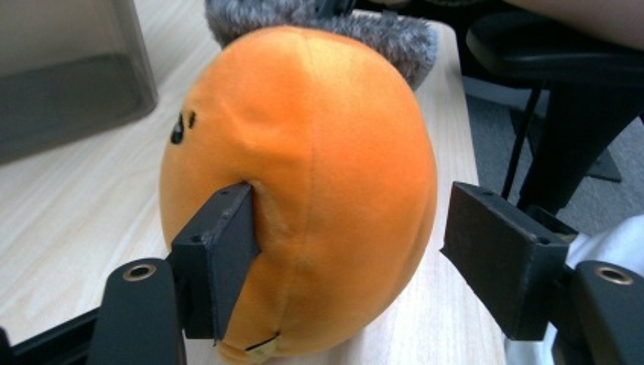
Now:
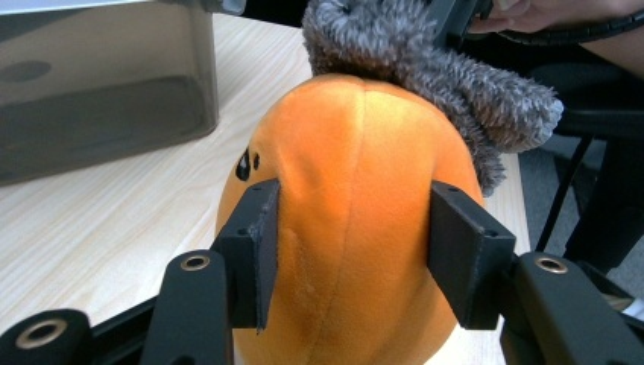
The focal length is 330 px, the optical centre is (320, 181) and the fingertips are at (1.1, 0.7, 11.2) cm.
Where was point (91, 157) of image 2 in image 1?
[15, 150]
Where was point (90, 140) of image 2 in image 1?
[10, 132]
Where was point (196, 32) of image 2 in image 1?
[118, 3]
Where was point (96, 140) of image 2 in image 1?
[17, 131]
